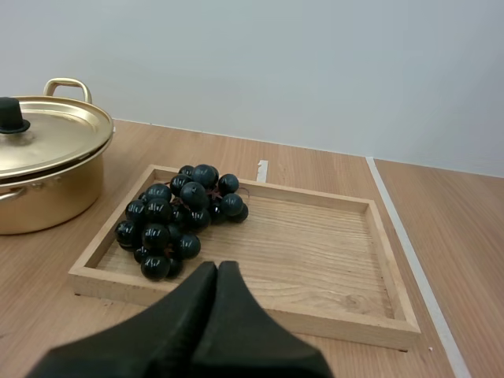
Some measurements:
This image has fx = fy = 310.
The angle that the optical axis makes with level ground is 35°.
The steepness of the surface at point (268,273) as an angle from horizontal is 0°.
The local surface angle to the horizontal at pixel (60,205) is 77°.
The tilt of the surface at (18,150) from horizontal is 5°.
